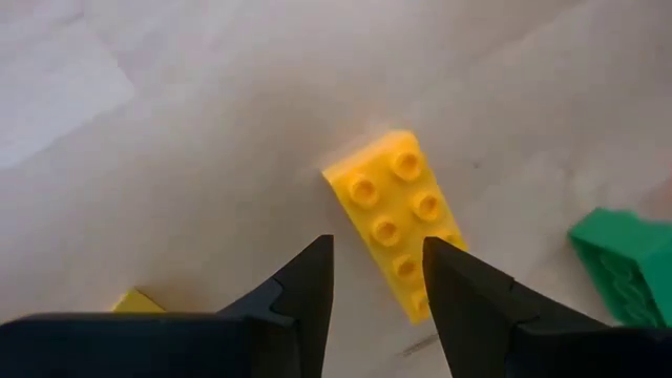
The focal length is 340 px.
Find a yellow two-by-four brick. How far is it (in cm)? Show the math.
Pixel: (399, 214)
Opposite edges: (367, 248), (446, 202)
Size in the image = sqrt((446 - 367)**2 + (248 - 202)**2) = 91 px
Physical size ~ 3.1 cm
Depth = focal length * physical size / size in the image = 340 * 3.1 / 91 = 11.6 cm
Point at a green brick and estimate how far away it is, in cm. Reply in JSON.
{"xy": [625, 264], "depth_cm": 13.6}
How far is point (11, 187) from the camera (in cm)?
10.8
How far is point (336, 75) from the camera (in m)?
0.12
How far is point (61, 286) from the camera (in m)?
0.12
